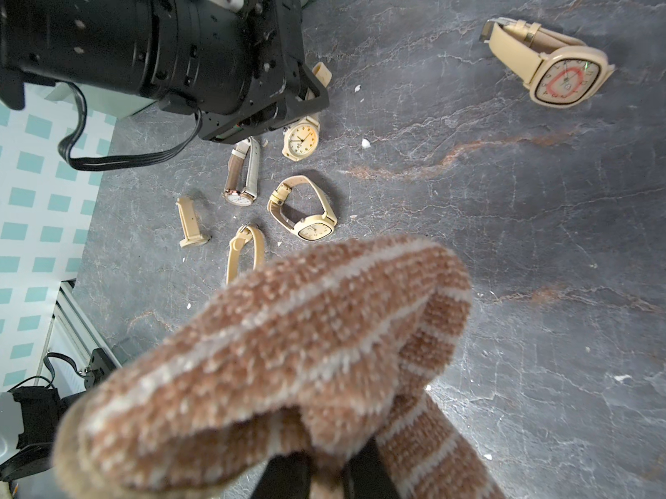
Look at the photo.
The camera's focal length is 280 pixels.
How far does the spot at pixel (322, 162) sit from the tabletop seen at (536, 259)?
It comes to 19.5 centimetres.

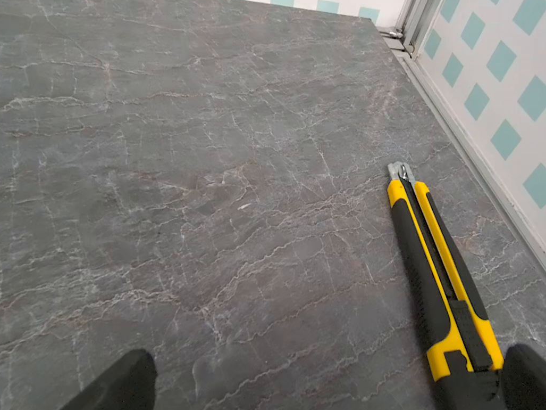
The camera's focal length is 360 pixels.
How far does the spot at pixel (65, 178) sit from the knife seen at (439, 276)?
It comes to 22.5 centimetres.

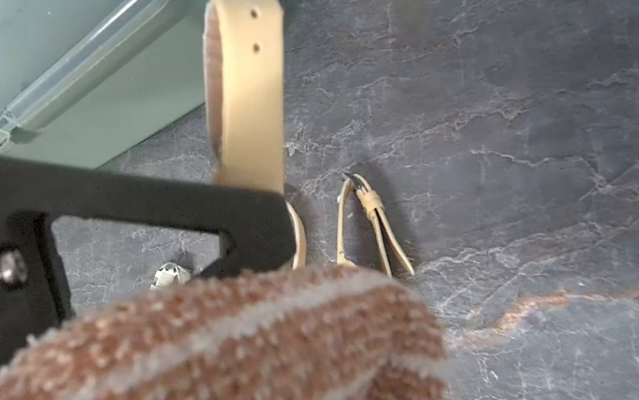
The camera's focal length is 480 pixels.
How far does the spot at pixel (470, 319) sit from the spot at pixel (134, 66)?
It comes to 25.5 centimetres.

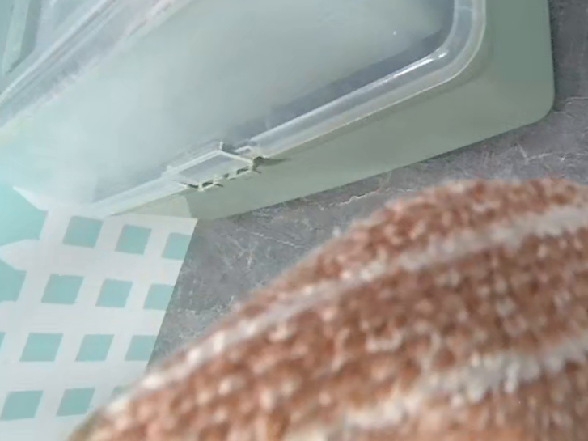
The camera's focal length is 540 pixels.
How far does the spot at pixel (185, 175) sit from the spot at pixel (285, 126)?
It comes to 14.3 centimetres.

